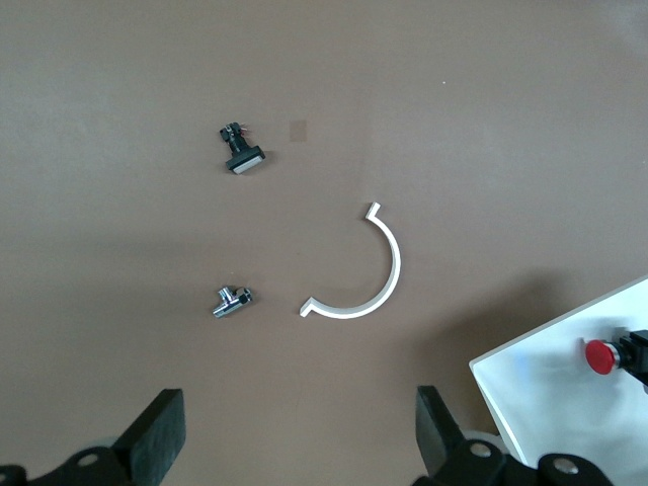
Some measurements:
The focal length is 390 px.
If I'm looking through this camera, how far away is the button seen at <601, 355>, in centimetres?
Close to 43.5 centimetres.

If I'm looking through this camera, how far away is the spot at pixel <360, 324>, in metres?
Maybe 0.590 metres.

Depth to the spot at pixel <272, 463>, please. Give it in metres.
Looks like 0.617 metres.

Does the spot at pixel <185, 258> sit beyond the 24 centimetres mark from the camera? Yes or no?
Yes

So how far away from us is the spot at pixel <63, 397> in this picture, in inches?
Its depth is about 23.1 inches.

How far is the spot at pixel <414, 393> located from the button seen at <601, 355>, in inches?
About 10.5 inches.

